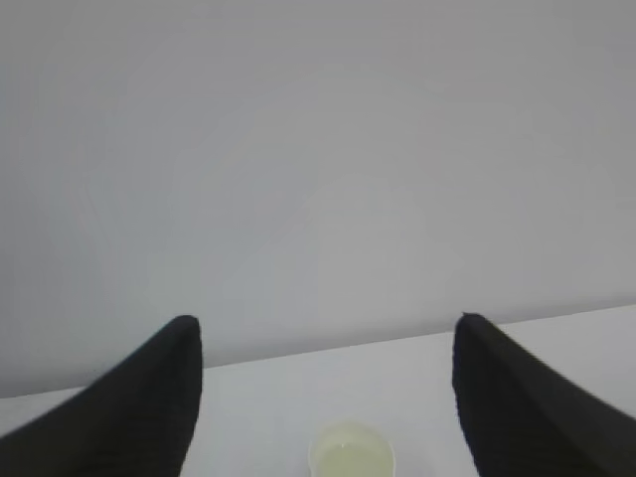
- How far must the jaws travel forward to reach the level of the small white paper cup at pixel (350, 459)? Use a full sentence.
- Measured along the approach axis, the fingertips are short of the small white paper cup at pixel (350, 459) by 19.6cm.
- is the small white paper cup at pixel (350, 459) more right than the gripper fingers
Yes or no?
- Yes.
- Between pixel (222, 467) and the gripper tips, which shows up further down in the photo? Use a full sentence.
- In the photo, pixel (222, 467) appears further down.
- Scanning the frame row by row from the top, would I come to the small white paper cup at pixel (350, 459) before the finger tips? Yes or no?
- No.
